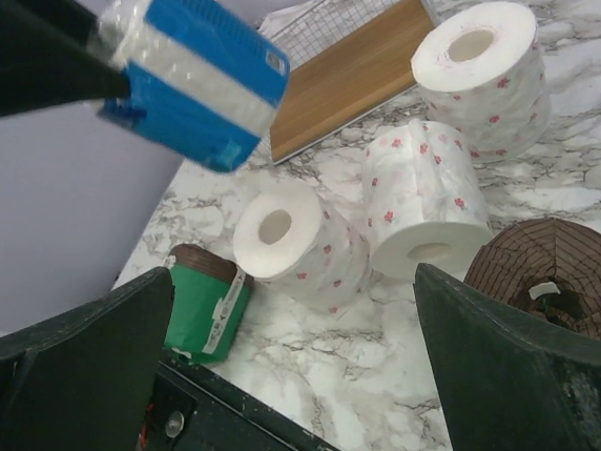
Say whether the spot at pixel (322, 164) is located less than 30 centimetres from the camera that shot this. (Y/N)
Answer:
N
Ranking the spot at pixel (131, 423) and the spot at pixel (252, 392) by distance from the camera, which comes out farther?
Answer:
spot at pixel (252, 392)
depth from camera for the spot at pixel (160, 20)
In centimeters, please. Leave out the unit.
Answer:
22.9
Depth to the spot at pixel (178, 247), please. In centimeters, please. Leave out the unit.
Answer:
51.4
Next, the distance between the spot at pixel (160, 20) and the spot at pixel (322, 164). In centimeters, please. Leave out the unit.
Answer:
37.8
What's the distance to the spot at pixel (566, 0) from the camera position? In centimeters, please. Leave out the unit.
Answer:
48.0
